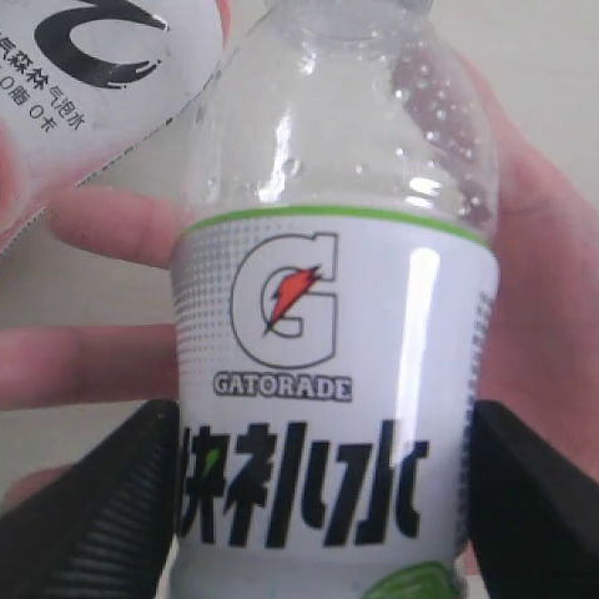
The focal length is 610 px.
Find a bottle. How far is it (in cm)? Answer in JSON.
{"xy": [337, 271], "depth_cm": 9.5}
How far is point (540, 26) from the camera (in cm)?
29.6
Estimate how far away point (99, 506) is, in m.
0.08
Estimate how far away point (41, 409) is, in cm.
22.6
